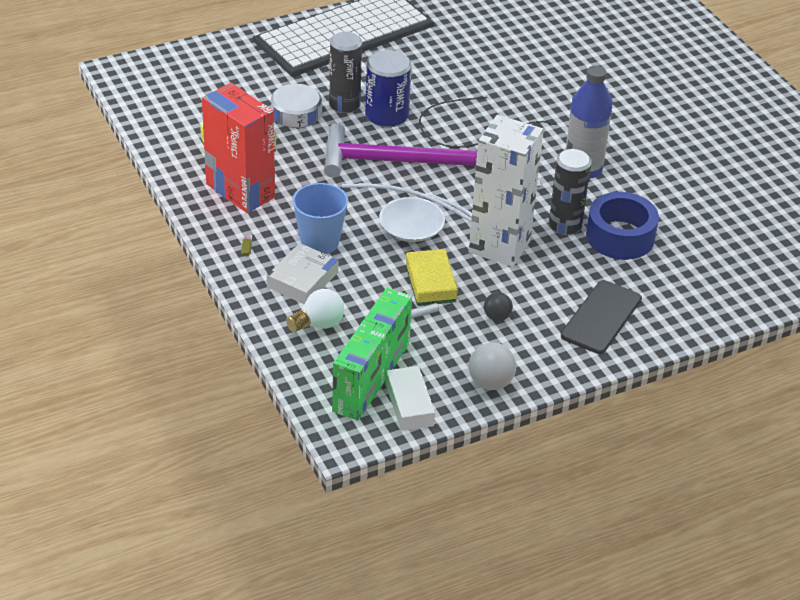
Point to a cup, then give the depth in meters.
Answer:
(320,215), 2.626 meters

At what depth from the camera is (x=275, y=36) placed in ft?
9.855

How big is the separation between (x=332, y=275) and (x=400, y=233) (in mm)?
146

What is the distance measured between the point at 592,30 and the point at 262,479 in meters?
1.020

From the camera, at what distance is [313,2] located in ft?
14.266

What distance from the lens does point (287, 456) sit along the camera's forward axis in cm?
320.1

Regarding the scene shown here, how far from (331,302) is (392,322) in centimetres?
12.8

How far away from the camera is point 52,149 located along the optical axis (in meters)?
3.861

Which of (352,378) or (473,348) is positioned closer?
(352,378)

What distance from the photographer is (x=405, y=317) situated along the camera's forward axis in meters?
2.402

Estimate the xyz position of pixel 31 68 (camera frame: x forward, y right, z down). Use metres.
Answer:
(4.089, -0.883, -0.555)

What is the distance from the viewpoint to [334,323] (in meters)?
2.459

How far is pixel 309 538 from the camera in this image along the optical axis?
10.033 ft

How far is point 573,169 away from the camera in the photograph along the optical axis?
8.421 ft

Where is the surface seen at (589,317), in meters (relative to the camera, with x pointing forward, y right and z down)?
(2.508, 0.279, 0.026)

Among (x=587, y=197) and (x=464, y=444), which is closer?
(x=464, y=444)

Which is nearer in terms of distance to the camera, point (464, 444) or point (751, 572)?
point (464, 444)

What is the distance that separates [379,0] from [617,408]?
2.999 ft
